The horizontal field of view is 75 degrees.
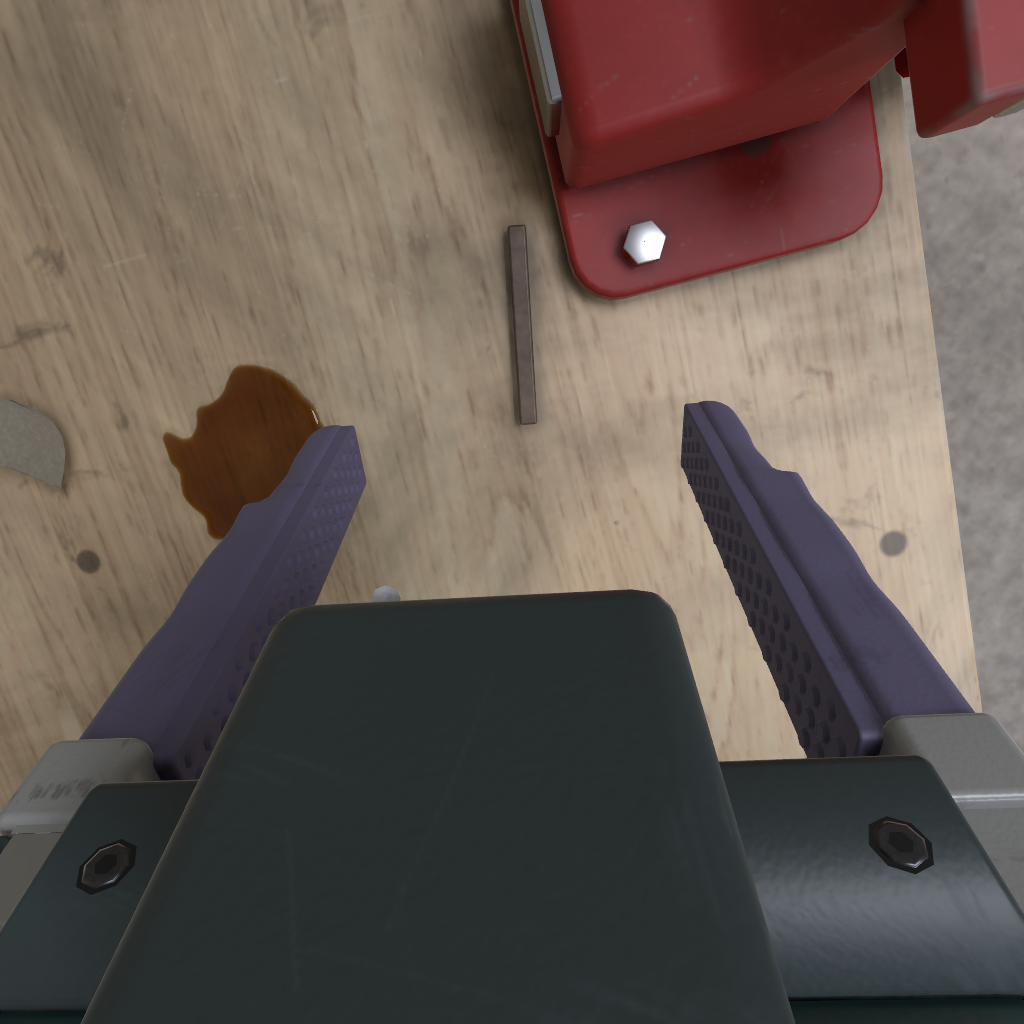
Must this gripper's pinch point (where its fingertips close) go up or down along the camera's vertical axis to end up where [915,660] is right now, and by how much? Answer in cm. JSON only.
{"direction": "down", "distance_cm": 3.6}

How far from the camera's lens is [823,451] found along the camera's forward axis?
11.93 inches

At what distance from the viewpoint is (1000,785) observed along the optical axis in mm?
67

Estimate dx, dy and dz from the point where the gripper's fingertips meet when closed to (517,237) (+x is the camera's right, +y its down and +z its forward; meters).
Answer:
(0.000, -0.100, 0.116)

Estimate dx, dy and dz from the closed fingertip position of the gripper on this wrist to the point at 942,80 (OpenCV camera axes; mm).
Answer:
(110, -95, 4)

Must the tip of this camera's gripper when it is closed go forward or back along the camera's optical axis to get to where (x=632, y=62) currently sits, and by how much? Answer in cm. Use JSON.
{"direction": "forward", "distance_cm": 4.2}

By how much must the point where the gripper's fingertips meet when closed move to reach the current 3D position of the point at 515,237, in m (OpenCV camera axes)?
(0.000, -0.100, 0.116)

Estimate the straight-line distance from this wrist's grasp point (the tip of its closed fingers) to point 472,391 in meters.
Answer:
0.14

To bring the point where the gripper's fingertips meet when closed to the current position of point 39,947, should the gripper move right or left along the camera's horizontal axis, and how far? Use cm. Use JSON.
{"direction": "left", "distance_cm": 3.9}

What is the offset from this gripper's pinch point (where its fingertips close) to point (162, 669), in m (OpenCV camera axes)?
(-0.051, 0.039, -0.075)

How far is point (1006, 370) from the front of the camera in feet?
3.77

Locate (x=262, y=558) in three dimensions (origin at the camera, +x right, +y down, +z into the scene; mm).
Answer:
(-44, 8, 116)

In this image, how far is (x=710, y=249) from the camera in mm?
275

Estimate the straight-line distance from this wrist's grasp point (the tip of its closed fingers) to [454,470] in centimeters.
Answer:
14.7

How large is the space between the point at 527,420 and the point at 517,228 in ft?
0.27

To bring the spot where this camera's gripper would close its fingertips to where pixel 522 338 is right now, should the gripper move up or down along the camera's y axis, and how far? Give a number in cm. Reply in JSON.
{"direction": "up", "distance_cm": 5.9}

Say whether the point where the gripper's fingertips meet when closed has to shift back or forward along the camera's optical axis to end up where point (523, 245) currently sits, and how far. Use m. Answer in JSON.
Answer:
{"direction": "forward", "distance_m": 0.116}

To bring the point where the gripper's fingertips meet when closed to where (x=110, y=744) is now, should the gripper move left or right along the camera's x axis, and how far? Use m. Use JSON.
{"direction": "left", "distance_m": 0.050}
